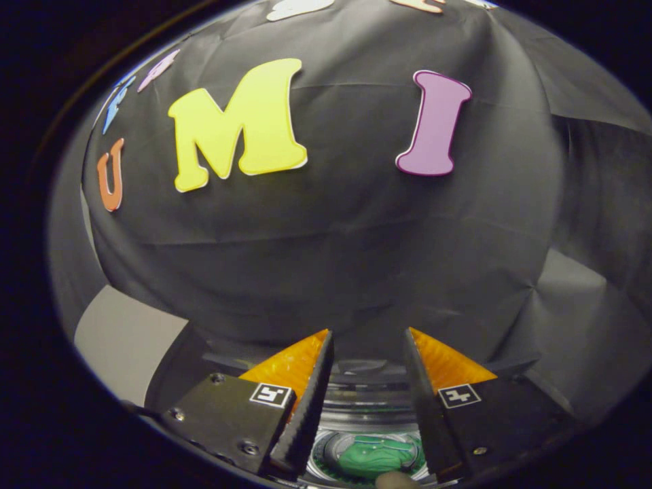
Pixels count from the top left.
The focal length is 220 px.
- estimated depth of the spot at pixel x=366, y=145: 40.2 cm
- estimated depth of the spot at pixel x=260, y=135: 39.3 cm
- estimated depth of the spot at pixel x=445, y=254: 53.0 cm
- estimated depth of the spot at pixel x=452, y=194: 45.0 cm
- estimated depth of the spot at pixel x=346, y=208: 48.8 cm
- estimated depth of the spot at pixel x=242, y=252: 56.4 cm
